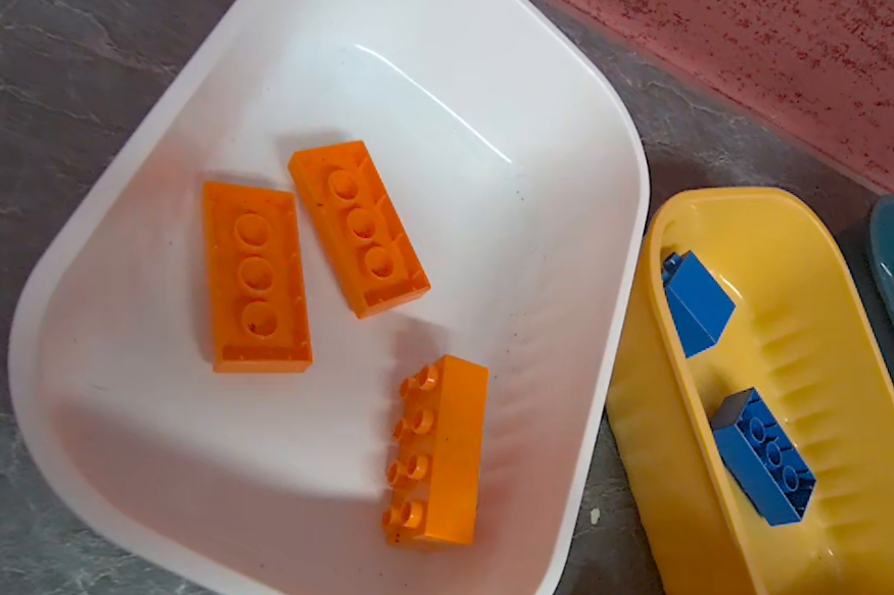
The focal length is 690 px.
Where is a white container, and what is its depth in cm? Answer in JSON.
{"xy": [378, 42], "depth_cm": 30.5}
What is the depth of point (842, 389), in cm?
39.1
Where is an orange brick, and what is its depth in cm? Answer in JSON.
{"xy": [337, 178], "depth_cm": 27.5}
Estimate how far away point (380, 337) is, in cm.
27.9
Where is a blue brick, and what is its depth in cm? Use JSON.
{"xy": [698, 301], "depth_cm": 35.1}
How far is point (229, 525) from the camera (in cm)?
22.9
